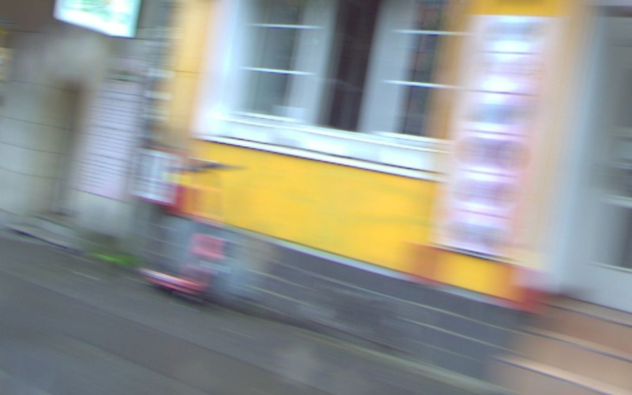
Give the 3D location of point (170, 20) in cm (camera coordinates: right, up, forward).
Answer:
(-146, 174, 703)

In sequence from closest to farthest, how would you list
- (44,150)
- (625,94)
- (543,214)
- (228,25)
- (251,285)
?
1. (543,214)
2. (625,94)
3. (251,285)
4. (228,25)
5. (44,150)

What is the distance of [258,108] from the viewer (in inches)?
274

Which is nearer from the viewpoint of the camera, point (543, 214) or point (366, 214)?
point (543, 214)

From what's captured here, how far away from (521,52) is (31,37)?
6637mm

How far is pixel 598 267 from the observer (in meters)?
5.37

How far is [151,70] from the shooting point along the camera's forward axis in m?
7.17

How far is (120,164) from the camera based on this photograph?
7.52 meters

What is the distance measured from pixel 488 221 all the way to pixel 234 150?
2629mm

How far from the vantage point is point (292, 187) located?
5.90 m

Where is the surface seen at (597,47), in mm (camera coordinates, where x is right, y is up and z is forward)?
(2134, 1094, 4805)

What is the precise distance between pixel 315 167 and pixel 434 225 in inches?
49.7

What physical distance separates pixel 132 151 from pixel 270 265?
94.2 inches

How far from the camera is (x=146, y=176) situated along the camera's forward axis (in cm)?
684

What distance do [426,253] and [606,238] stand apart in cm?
168

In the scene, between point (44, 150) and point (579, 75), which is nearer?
point (579, 75)

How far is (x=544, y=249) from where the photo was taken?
449cm

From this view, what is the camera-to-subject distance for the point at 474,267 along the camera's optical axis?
15.5 feet

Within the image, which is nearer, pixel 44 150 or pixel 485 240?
pixel 485 240

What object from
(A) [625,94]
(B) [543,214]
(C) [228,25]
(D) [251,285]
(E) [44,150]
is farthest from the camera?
(E) [44,150]

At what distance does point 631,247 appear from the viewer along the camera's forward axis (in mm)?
6458

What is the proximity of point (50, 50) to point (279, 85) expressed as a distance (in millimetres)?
2969

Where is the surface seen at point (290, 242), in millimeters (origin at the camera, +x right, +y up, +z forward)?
(-205, -379, 5827)
